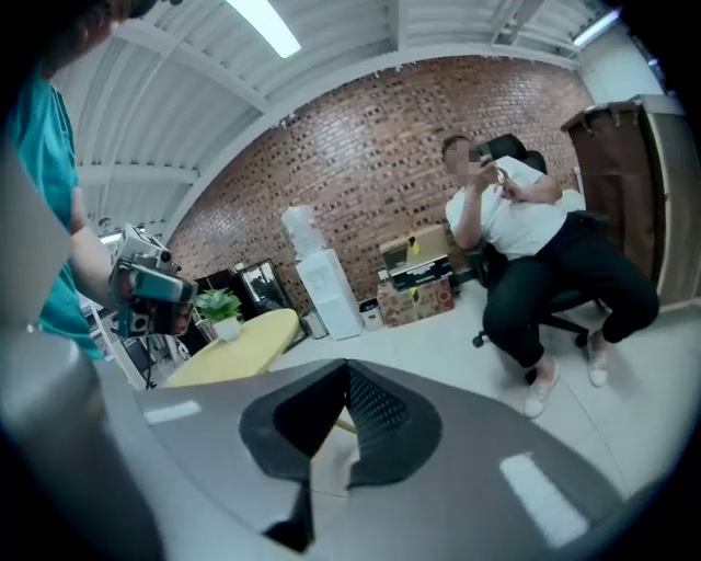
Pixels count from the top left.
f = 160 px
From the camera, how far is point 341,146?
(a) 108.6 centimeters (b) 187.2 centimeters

(b)

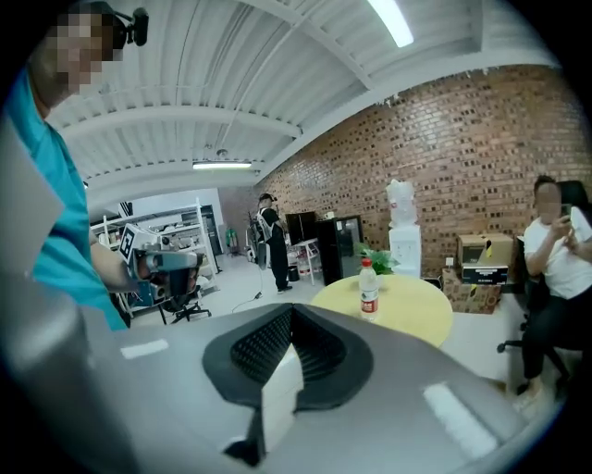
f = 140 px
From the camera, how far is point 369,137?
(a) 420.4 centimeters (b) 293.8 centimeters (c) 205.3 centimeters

(c)

